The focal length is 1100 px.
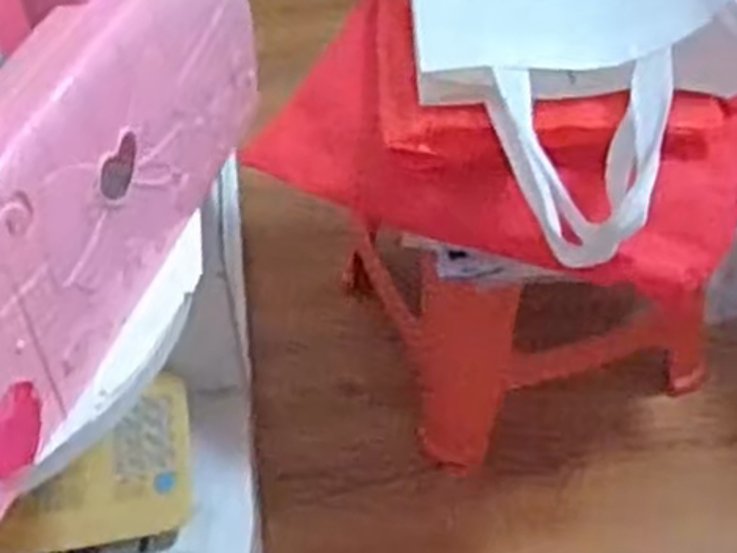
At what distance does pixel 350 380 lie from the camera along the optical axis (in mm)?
1070

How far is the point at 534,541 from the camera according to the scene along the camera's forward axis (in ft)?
3.125

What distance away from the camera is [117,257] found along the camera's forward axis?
56.8 cm

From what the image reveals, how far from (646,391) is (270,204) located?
441 mm

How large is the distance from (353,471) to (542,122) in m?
0.413

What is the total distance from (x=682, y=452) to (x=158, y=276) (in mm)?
586

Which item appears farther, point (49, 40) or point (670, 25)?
point (670, 25)

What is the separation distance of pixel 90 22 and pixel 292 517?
0.554 metres

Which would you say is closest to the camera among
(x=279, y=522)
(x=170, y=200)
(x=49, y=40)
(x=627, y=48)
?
(x=49, y=40)

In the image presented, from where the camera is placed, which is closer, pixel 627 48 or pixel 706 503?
pixel 627 48

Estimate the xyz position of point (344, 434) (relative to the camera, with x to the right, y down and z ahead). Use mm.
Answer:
(-23, 146, 1017)

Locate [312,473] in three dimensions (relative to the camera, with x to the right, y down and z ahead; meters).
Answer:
(-0.050, 0.177, 0.986)

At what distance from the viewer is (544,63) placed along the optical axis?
2.275 ft

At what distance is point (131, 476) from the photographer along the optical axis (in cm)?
84.4

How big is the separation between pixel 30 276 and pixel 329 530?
1.695 feet

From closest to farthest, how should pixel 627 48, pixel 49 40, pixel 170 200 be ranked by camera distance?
1. pixel 49 40
2. pixel 170 200
3. pixel 627 48

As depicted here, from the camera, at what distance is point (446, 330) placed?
0.911 m

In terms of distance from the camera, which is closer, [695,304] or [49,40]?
[49,40]

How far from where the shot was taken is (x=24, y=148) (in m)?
0.467

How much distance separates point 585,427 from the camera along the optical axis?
100.9cm

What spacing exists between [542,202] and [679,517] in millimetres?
465

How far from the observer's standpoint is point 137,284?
1.952 feet

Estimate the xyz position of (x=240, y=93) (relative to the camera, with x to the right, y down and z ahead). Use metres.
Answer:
(-0.080, -0.114, 0.680)
